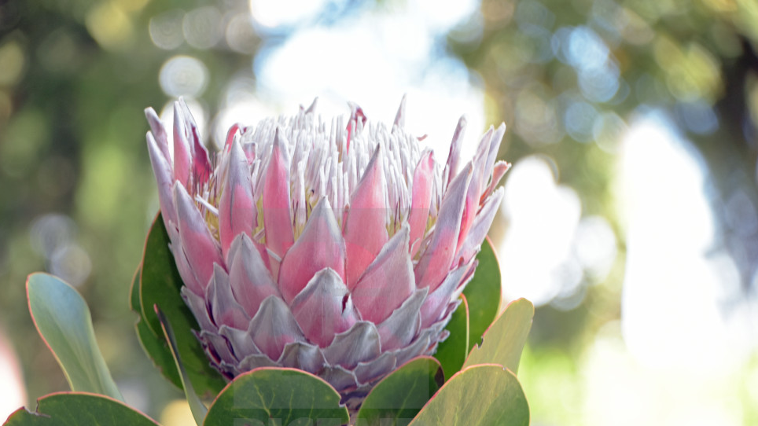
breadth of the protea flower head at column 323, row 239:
4.6 in
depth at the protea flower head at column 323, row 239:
10.3 in
